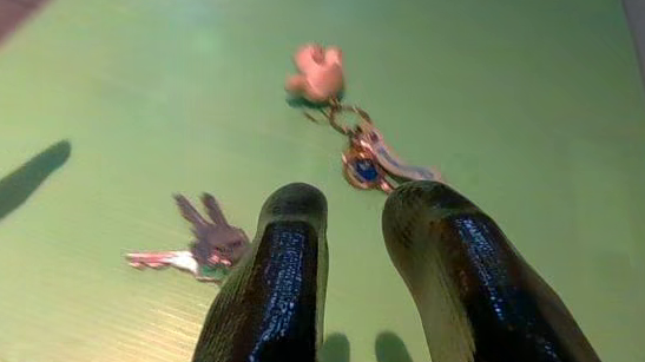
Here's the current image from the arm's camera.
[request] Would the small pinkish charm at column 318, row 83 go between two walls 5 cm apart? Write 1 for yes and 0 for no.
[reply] 1
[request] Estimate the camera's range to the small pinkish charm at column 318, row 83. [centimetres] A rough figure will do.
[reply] 30
